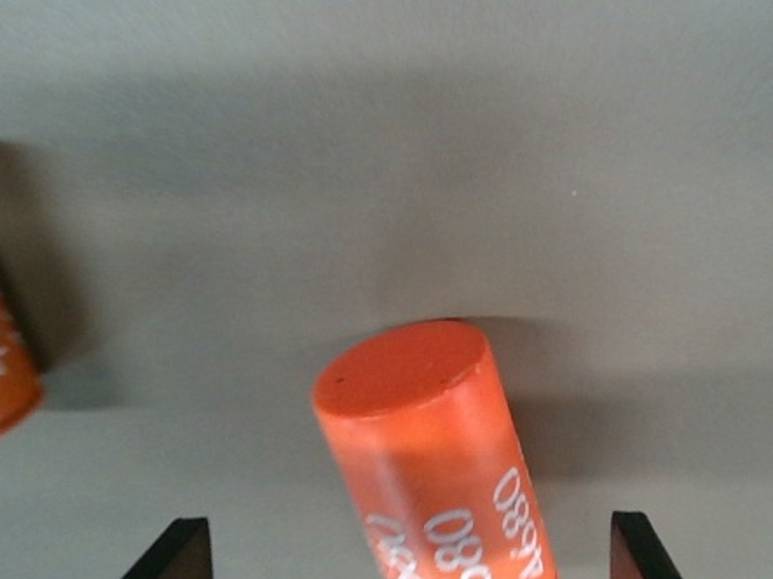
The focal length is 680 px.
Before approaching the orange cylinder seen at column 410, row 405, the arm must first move 0 cm to the left and 3 cm up.
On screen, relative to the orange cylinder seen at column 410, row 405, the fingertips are lower.
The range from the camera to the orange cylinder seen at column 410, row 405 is 15 cm.
